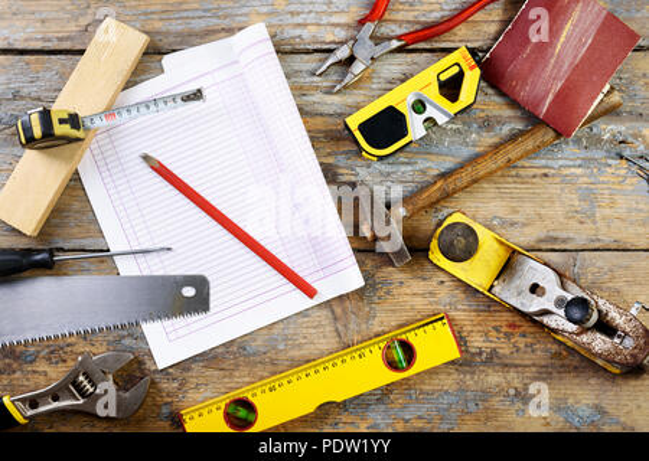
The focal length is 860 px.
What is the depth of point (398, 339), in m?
0.867
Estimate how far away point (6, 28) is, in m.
0.869
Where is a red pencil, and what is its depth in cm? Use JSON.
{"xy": [230, 225], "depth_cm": 86.3}
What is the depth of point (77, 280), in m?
0.861
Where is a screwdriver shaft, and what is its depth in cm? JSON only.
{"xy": [111, 254], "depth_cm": 85.4}
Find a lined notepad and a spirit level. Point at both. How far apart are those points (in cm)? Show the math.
Lined notepad: pixel (235, 180), depth ≈ 87.2 cm
Spirit level: pixel (328, 381), depth ≈ 86.5 cm
Gap in the image plane ≈ 22.3 cm
Depth gap = 87.2 − 86.5 = 0.7 cm
Distance = √(gap in the image plane² + depth gap²) = √(22.3² + 0.7²) = 22.3 cm
